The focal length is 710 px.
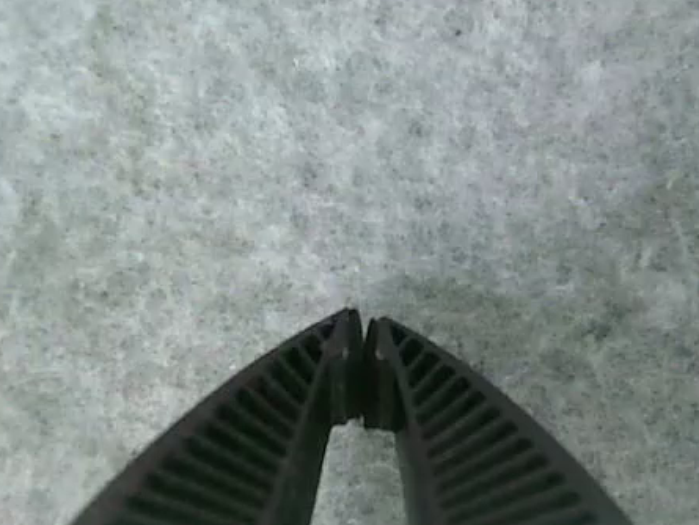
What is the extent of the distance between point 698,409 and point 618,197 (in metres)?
0.044

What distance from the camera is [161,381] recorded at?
13.8 centimetres

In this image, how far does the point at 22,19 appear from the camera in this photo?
5.52 inches

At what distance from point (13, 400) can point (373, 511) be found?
69 mm

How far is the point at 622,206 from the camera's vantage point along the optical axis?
14.0 cm

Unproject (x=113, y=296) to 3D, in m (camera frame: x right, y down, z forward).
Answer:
(-0.044, 0.006, 0.139)

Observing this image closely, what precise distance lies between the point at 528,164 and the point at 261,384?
0.069 metres

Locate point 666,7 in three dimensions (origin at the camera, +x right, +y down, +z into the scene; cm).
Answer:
(6.5, -5.3, 14.1)

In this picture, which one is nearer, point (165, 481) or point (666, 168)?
point (165, 481)

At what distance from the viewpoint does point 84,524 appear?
8.2cm

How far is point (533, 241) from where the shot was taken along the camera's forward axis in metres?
0.139

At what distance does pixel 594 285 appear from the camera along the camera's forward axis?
13.9 centimetres

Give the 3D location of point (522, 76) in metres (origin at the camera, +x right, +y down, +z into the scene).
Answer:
(0.035, -0.038, 0.140)

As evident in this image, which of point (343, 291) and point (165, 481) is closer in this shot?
point (165, 481)

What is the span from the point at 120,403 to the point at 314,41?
7.8cm

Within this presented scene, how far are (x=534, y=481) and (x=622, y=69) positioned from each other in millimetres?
90

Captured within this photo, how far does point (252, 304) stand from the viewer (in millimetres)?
139

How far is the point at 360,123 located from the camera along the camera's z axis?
5.52 inches

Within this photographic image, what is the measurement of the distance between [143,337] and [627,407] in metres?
0.094

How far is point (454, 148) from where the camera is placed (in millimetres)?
140
